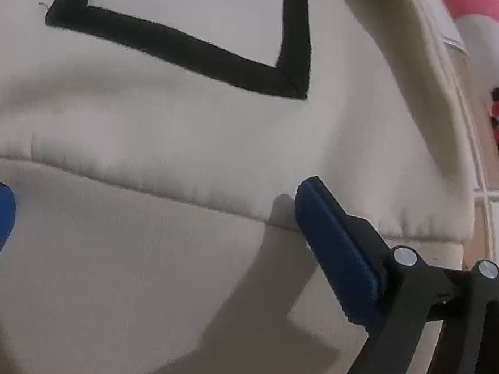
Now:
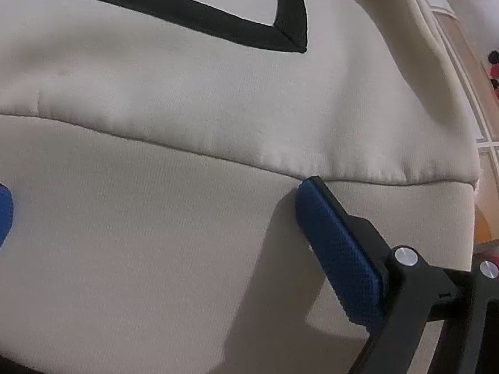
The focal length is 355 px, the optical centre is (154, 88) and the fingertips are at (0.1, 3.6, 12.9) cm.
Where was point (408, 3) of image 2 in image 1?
[422, 37]
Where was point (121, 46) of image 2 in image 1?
[116, 89]
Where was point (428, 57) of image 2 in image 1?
[438, 103]
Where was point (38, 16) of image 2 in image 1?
[30, 53]
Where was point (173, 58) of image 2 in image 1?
[170, 104]
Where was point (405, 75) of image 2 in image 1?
[411, 120]
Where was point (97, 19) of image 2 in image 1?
[92, 58]
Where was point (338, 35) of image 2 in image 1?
[344, 73]
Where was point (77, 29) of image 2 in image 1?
[72, 69]
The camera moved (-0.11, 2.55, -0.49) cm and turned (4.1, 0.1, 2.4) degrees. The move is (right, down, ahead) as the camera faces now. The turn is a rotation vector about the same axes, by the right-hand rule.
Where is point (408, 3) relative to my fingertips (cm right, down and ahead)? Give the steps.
In image 1: (422, 37)
Lens distortion: too large to triangulate
Estimated depth ~ 15.8 cm
Right of the camera ~ 14.4 cm
Down from the camera ~ -4.8 cm
Offset = (right, down, depth) - fingertips = (14.4, -4.8, 15.8) - (0.1, 3.6, 12.9) = (14.3, -8.4, 2.9) cm
Between the fingers? no
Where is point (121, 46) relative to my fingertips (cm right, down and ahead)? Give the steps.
In image 1: (116, 89)
Lens distortion: small
Corrected for the turn = (116, 89) rotated by (-4.1, -0.1, -2.4) degrees = (116, 116)
Shift in y = 116 - 46 = 70 px
Pixels from centre = 116 - 88 = 28 px
Depth = (focal length * move down - pixels from centre * move ahead) / shift = (355 * 2.55 - 28 * (-0.49)) / 70 = (905.25 - (-13.72)) / 70 = 918.97 / 70 = 13.1 cm
Right of the camera = (x - centre x) * depth / focal length = (121 - 154) * 13.1 / 355 = -1.2 cm
Down from the camera = (y - centre y) * depth / focal length = (46 - 88) * 13.1 / 355 = -1.5 cm
Offset = (right, down, depth) - fingertips = (-1.2, -1.5, 13.1) - (0.1, 3.6, 12.9) = (-1.3, -5.1, 0.2) cm
Between the fingers? no
